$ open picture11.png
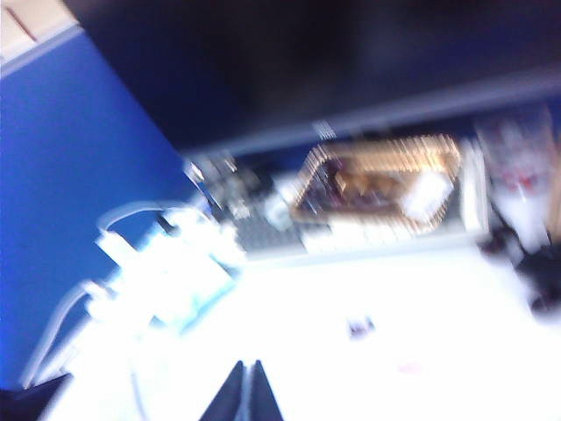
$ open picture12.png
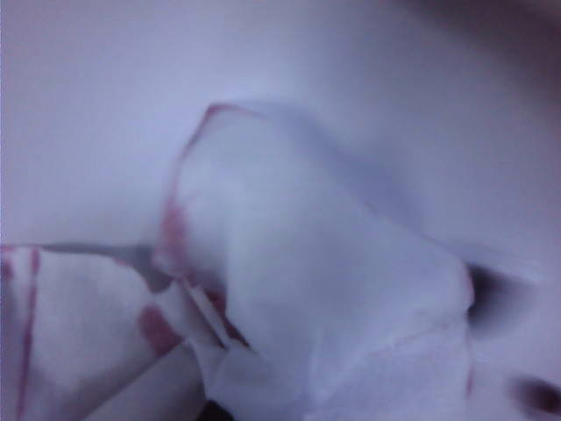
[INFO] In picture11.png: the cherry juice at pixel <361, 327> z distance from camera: 48 centimeters.
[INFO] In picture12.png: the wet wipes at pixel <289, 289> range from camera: 10 centimeters.
